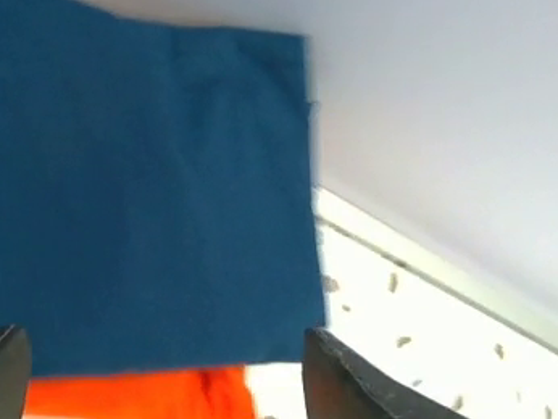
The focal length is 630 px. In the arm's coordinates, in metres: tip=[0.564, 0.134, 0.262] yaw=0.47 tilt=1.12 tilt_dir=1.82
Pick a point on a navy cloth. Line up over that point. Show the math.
Navy cloth: pixel (116, 208)
Where the gripper would land: (4, 366)
Gap right in the image: about 0.037 m
Gap up in the image: about 0.077 m
Image right, in the arm's axes = (cos(yaw), sin(yaw)) = (cos(0.47), sin(0.47)) = (0.892, 0.453)
Image up, in the arm's axes = (-sin(yaw), cos(yaw)) = (-0.453, 0.892)
Move = gap right * image right + gap up * image up = 0.037 * (0.892, 0.453) + 0.077 * (-0.453, 0.892) = (-0.002, 0.085) m
Target = tip + move = (0.564, 0.134) + (-0.002, 0.085) = (0.562, 0.219) m
Length of the move = sqrt((-0.002)^2 + 0.085^2) = 0.085 m
Already lined up (within 0.02 m)? 0.085 >= 0.02, so no
